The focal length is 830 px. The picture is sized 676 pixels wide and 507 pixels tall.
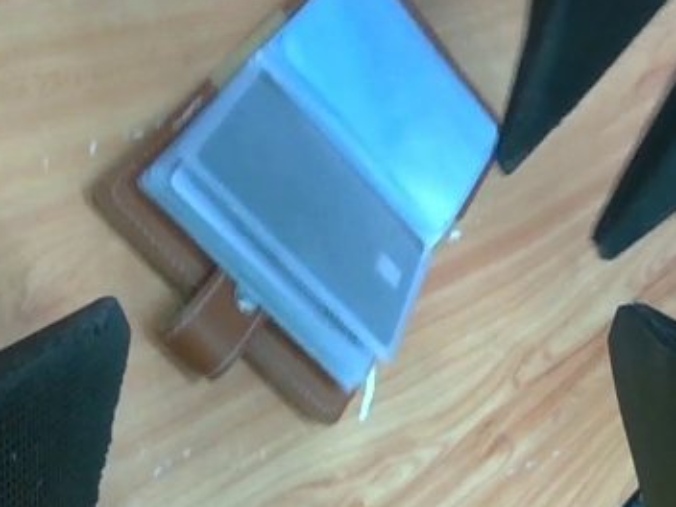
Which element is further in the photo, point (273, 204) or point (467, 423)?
point (467, 423)

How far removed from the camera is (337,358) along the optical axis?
0.259 meters

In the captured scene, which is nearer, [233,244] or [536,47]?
[536,47]

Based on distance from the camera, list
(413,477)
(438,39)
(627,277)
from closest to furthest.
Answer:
1. (413,477)
2. (438,39)
3. (627,277)

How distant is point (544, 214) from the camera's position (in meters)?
0.366

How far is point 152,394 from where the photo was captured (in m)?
0.238

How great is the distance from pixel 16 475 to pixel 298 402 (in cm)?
15.7

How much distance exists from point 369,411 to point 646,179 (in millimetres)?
128

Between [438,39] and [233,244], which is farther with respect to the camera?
[438,39]

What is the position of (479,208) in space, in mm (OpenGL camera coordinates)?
(59, 19, -341)

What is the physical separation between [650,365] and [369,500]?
165mm

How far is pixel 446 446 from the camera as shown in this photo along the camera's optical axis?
30.1 cm

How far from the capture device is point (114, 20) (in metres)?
0.255

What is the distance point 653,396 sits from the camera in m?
0.126

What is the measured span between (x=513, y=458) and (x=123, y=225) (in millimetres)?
175

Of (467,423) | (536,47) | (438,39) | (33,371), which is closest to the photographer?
(33,371)

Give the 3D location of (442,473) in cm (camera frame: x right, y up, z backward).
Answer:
(3.8, -7.8, -29.7)

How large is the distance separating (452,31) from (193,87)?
0.137 metres

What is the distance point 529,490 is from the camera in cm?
32.2

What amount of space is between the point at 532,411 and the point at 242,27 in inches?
7.34

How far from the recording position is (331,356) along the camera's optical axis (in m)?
0.257

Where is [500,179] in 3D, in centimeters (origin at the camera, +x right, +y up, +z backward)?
(7.0, 3.2, -35.3)

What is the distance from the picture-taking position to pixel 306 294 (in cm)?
25.7
